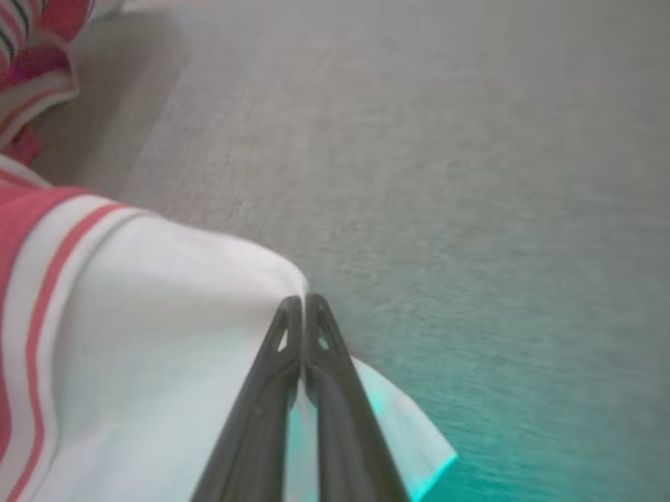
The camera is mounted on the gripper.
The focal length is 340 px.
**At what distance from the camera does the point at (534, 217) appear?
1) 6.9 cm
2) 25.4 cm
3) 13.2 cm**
3)

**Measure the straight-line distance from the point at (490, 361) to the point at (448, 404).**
1.9 cm

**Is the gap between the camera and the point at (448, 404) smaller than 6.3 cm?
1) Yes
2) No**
2)

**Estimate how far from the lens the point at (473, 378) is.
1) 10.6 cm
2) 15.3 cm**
1)

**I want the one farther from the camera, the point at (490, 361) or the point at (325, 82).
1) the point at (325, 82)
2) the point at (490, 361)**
1)

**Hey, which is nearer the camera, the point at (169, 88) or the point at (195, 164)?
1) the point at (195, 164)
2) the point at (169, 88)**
1)

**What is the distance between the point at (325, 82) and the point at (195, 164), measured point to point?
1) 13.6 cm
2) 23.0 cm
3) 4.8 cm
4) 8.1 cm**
4)

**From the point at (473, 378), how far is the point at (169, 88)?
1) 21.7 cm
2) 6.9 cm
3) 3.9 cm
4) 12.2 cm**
1)

